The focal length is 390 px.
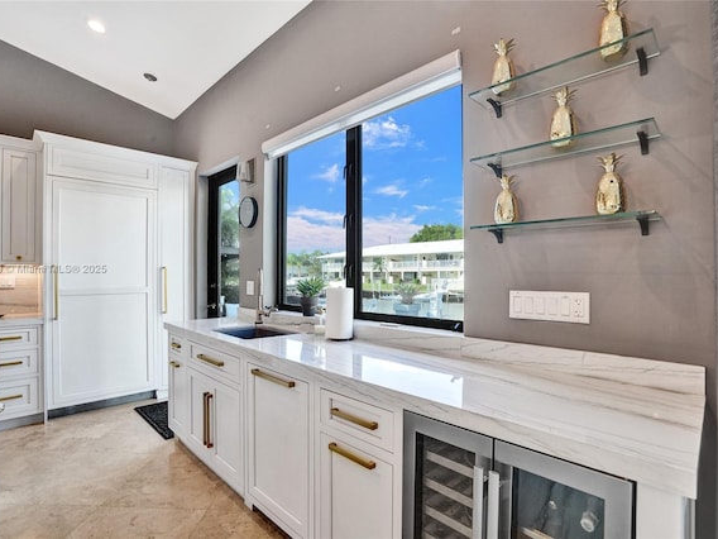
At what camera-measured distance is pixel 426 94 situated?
77.5 inches

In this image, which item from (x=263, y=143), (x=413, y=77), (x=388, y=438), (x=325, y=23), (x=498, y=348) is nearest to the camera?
(x=388, y=438)

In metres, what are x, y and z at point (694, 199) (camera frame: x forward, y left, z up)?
(1.19, -0.99, 0.21)

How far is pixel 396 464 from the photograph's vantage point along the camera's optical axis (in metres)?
1.22

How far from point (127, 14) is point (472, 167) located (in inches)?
112

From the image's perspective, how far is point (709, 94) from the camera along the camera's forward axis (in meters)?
1.16

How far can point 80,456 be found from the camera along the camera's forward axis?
2.55 m

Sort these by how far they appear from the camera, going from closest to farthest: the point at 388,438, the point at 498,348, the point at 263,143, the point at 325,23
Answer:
the point at 388,438, the point at 498,348, the point at 325,23, the point at 263,143

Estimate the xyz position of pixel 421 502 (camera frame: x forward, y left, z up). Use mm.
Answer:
(1202, -189, -708)

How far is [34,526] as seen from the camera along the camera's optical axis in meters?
1.85

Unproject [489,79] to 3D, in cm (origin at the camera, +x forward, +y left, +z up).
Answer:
(166, -54, 79)

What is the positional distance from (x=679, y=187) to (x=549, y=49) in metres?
0.68

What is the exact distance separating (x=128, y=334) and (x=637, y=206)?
378 centimetres

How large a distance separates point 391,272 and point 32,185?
3.12 metres

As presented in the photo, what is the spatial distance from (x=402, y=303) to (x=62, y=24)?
351 centimetres

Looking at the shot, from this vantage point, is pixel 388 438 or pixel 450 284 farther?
pixel 450 284

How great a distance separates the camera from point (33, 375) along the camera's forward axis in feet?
10.0

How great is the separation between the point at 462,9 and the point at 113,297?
3395mm

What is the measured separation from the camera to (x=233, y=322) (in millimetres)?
2892

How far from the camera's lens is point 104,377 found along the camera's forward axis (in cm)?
338

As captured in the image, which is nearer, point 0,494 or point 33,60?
point 0,494

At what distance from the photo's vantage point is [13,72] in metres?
3.51

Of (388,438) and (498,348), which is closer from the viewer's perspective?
(388,438)
